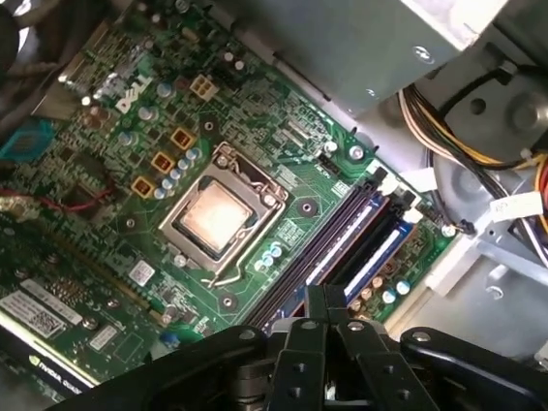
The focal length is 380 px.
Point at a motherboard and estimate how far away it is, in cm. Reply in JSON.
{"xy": [194, 192], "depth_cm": 22.3}
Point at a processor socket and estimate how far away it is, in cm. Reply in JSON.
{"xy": [232, 203], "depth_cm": 22.3}
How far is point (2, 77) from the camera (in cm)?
14.8
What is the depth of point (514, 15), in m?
0.219
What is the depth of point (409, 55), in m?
0.103
